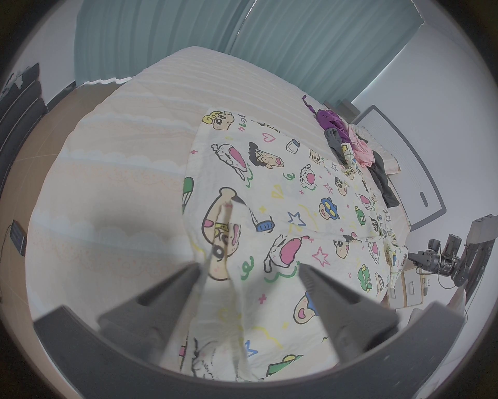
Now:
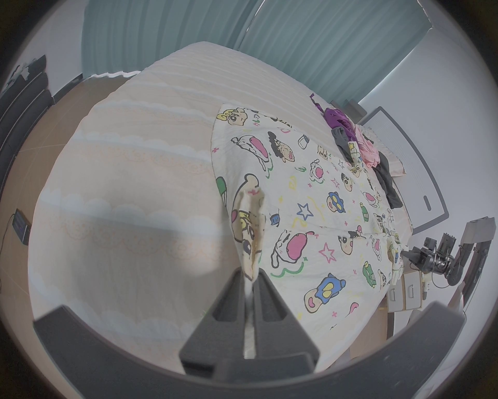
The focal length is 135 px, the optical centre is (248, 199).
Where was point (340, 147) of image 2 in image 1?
[334, 149]
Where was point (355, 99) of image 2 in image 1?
[348, 99]
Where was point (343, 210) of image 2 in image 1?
[337, 217]
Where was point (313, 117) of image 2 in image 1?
[305, 120]
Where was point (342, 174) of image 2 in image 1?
[336, 177]
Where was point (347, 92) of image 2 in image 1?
[340, 92]
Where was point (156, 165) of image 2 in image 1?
[138, 184]
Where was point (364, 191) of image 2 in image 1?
[359, 194]
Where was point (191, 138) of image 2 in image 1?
[173, 151]
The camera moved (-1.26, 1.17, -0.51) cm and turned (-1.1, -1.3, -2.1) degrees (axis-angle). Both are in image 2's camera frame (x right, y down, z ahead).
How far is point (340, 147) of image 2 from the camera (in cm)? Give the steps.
Same point in image 1: (334, 149)
Lens distortion: too large to triangulate
Estimated depth ≈ 38.2 cm
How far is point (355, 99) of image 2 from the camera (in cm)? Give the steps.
Same point in image 1: (348, 99)
Lens distortion: too large to triangulate
Estimated depth ≈ 133.1 cm
